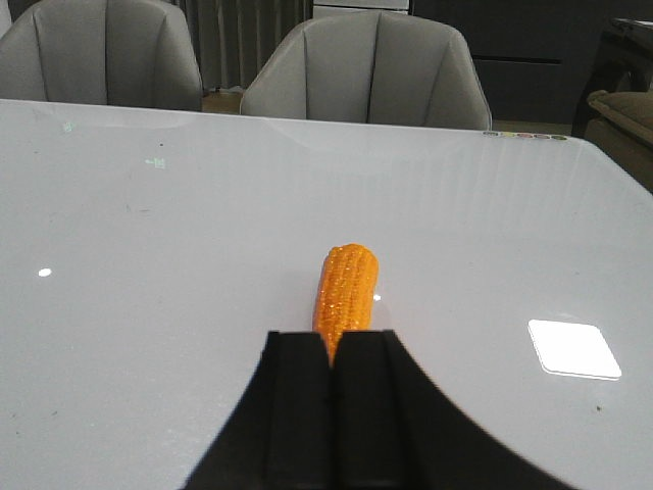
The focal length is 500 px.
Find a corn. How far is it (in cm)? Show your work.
Location: (350, 270)
Opposite edges: (316, 298), (370, 306)
Span in pixels = sqrt((370 - 316)^2 + (306 - 298)^2) = 55 px
Actual span: about 4.0 cm
Depth = focal length * actual span / span in pixels = 500 * 4.0 / 55 = 36.4 cm
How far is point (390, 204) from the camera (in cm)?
59.4
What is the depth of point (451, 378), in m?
0.351
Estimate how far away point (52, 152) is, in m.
0.696
